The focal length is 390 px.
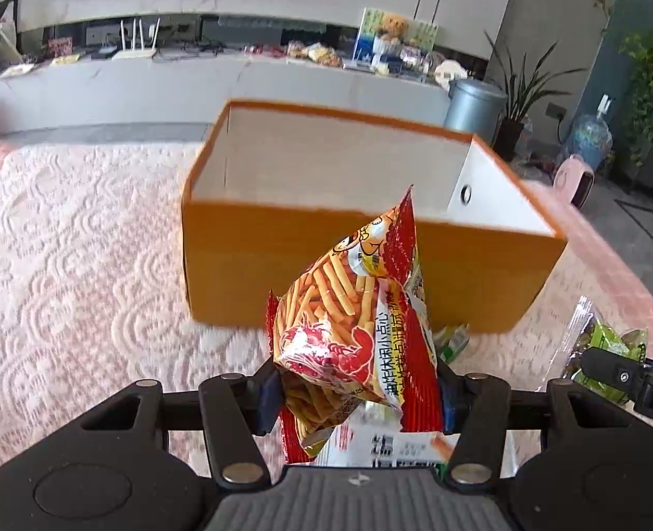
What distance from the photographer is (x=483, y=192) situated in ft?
1.35

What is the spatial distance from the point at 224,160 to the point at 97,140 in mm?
1399

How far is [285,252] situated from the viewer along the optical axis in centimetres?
25.6

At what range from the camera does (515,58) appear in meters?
1.77

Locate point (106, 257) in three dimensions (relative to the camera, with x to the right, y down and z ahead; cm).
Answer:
(-21.7, -0.8, 33.8)

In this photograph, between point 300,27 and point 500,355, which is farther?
point 300,27

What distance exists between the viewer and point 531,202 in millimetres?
325

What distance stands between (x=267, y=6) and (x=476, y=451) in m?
1.94

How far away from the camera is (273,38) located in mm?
1673

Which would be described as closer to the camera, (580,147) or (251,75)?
(251,75)

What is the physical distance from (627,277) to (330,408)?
0.58 m

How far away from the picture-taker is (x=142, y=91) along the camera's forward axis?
1.46 meters

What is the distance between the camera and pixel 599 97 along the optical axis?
6.198 feet

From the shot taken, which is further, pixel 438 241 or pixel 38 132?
pixel 38 132

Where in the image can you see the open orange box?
(304, 259)

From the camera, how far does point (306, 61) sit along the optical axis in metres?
1.59

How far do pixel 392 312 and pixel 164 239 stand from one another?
1.046 ft

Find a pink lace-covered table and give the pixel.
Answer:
(70, 259)

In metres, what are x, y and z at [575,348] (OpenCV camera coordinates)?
(0.152, 0.051, 0.199)

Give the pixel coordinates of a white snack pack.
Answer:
(393, 446)
